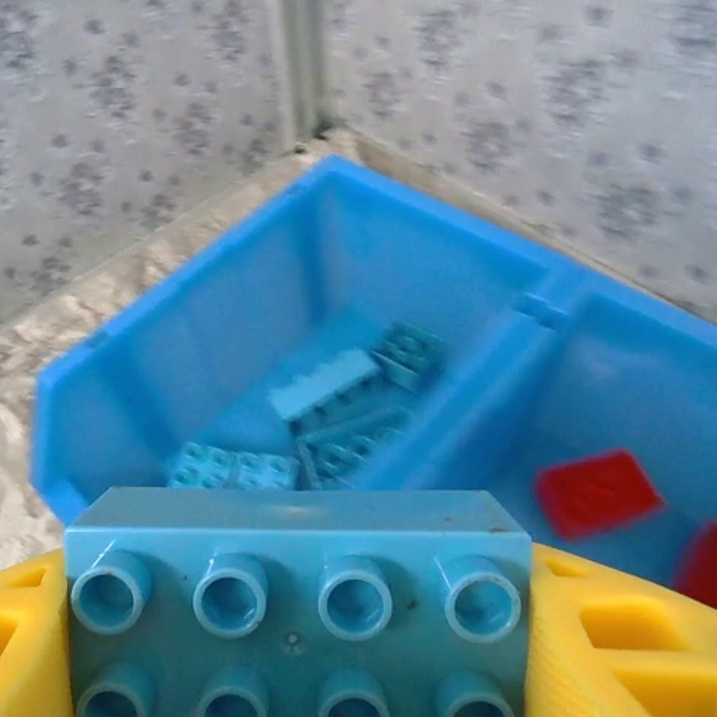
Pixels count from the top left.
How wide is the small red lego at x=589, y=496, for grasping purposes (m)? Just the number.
0.036
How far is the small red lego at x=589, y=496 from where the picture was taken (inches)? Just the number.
11.5
